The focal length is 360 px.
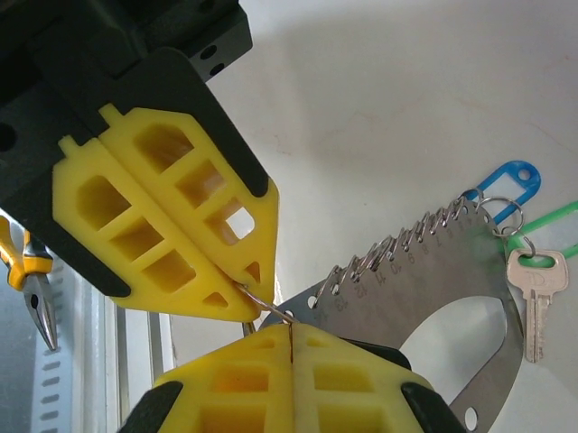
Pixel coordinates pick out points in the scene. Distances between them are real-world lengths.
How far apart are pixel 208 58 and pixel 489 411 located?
18.8cm

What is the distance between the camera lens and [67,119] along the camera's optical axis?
0.254 ft

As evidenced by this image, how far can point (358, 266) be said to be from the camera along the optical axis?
125 millimetres

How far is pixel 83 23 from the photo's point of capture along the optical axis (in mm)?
73

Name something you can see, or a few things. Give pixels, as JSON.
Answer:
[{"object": "keyring", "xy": [518, 207]}]

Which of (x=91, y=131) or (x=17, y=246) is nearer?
(x=91, y=131)

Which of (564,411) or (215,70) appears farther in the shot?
(564,411)

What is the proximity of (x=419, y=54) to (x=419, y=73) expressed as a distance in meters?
0.01

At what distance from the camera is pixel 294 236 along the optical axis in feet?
0.74

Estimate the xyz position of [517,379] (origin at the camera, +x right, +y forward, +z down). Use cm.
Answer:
(10.7, 16.3, 7.6)

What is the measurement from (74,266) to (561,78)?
248 mm

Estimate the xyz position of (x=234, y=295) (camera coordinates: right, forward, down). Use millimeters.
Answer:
(-14, 95, 21)

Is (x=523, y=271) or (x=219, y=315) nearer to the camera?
(x=219, y=315)

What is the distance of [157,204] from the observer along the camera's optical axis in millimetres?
84

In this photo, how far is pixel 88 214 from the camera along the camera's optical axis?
8.4 cm

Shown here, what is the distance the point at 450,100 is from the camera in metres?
0.21

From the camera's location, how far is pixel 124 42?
0.245ft

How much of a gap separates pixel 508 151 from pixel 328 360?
0.18 metres
